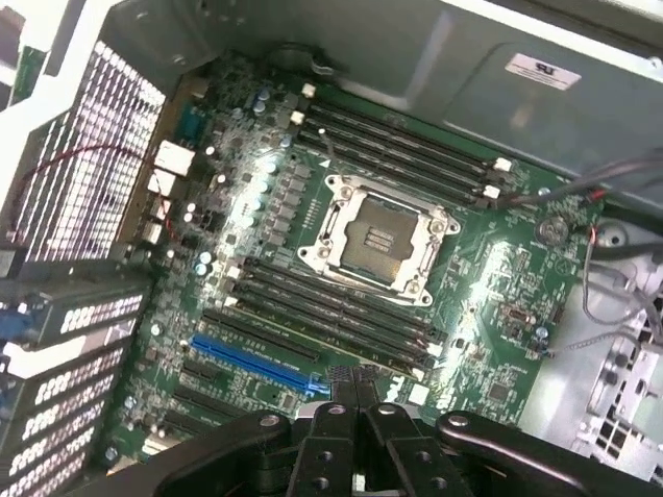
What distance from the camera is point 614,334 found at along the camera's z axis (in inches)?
11.75

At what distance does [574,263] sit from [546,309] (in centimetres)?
4.0

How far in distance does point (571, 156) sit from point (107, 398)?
1.193 ft

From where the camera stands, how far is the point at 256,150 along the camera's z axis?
0.984 ft

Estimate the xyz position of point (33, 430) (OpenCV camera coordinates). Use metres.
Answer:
(-0.159, 0.098, 0.216)

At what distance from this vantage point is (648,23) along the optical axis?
14.8cm

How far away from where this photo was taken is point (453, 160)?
0.296 m

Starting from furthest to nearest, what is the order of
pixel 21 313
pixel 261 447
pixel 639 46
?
pixel 21 313, pixel 639 46, pixel 261 447

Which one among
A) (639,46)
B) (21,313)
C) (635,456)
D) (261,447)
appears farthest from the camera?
(635,456)

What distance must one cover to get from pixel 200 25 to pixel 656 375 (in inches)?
12.06

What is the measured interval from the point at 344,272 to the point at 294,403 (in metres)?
0.104

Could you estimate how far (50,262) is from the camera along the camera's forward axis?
0.213 metres

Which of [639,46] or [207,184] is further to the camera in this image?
[207,184]

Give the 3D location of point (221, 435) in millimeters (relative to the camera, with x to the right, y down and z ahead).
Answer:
(-25, 43, 93)

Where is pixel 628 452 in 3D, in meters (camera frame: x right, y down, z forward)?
(0.203, 0.140, 0.278)

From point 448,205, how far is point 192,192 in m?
0.187

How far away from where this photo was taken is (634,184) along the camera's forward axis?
267 mm

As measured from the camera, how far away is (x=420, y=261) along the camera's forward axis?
293 millimetres

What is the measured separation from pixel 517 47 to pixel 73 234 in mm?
242

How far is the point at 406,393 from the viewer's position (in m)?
0.297

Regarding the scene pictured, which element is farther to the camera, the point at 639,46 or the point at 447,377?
the point at 447,377

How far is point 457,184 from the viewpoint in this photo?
0.293 m

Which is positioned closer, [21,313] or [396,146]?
[21,313]
